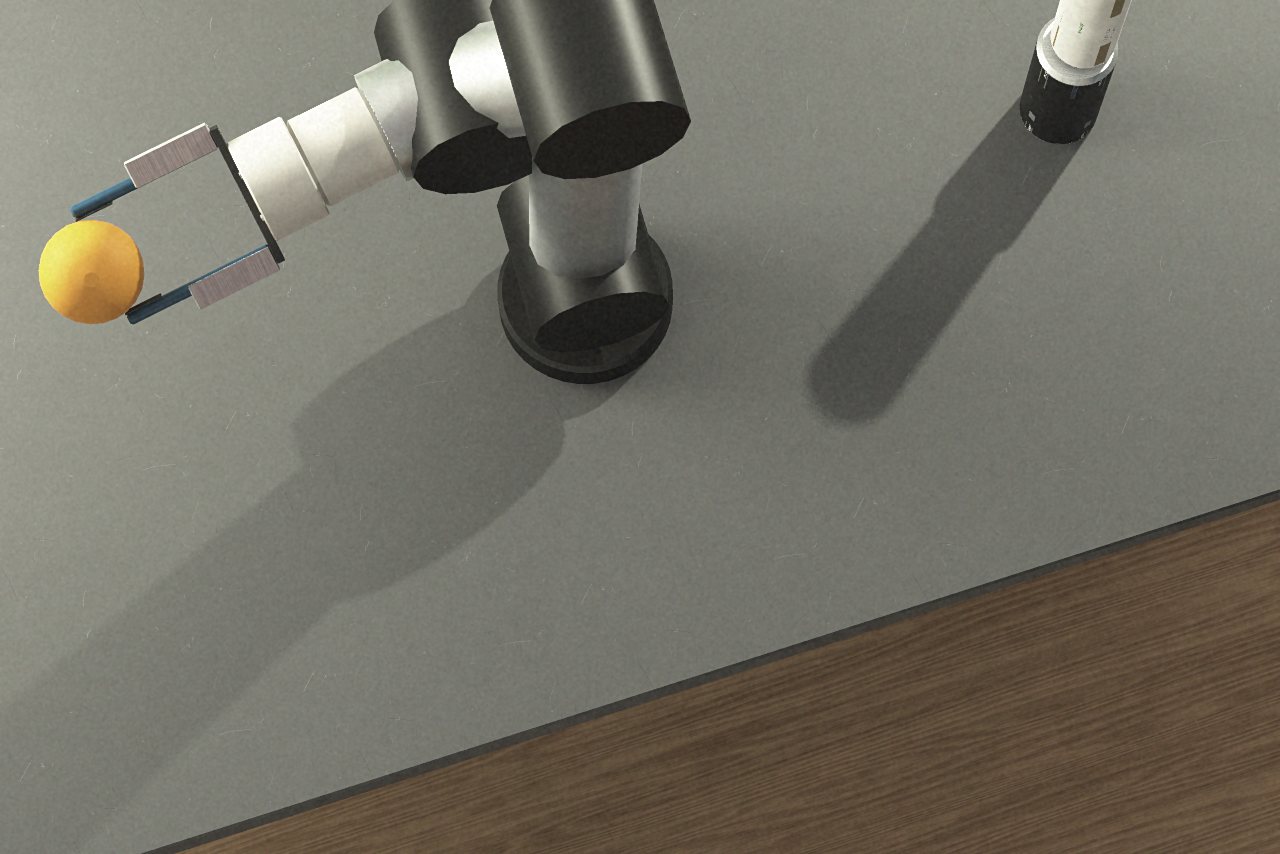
Operator: does the can at pixel 1062,94 exceed 3.3 m in distance from the camera
A) No
B) Yes
Robot: A) No
Operator: does point 1111,46 exceed 1 m in distance from the camera
A) Yes
B) No
Robot: A) Yes
Operator: does point 564,199 exceed 5 m in distance from the camera
A) No
B) Yes
Robot: A) No
Operator: does point 565,257 exceed 4.1 m in distance from the camera
A) No
B) Yes
Robot: A) No
Operator: does point 857,258 exceed 0.95 m in distance from the camera
A) No
B) Yes
Robot: B) Yes
Operator: does point 479,51 exceed 1 m in distance from the camera
A) Yes
B) No
Robot: A) Yes
Operator: Judge whether point 660,254 lies more than 3 m away from the camera.
A) Yes
B) No
Robot: B) No
Operator: Give me the range from the camera to point 283,280.
A) 0.83 m
B) 2.33 m
C) 1.39 m
Robot: B) 2.33 m
